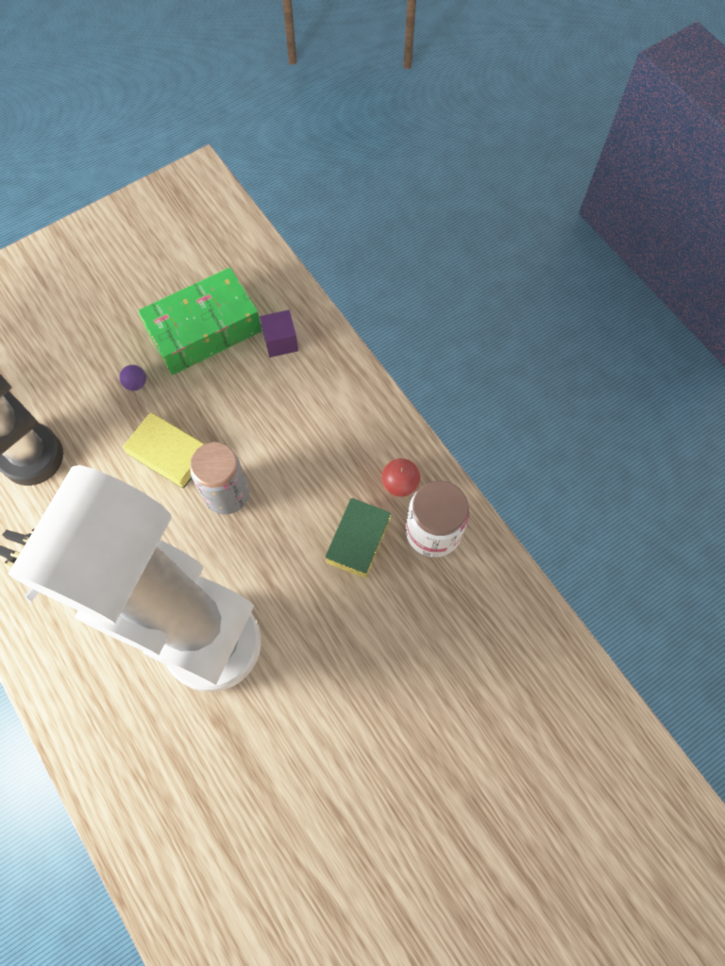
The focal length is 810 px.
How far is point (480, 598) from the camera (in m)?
1.208
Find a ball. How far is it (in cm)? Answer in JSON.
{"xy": [132, 377], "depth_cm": 129.6}
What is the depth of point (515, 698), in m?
1.156
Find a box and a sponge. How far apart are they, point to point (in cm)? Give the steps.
Box: pixel (201, 320), depth ≈ 130.8 cm
Sponge: pixel (358, 538), depth ≈ 120.6 cm
Offset across the image ≈ 43.1 cm
Depth offset = 130.8 - 120.6 = 10.2 cm
Straight-line distance = √(offset across the image² + depth offset²) = √(43.1² + 10.2²) = 44.3 cm
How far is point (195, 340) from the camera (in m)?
1.294
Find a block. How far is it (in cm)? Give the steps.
Position in the image: (279, 333)
Edge pixels: (274, 312), (284, 353)
Span in pixels = √((284 - 274)² + (353 - 312)²) = 42 px
Physical span ≈ 6.9 cm
Depth = focal length × physical span / span in pixels = 810 × 6.9 / 42 = 133.1 cm
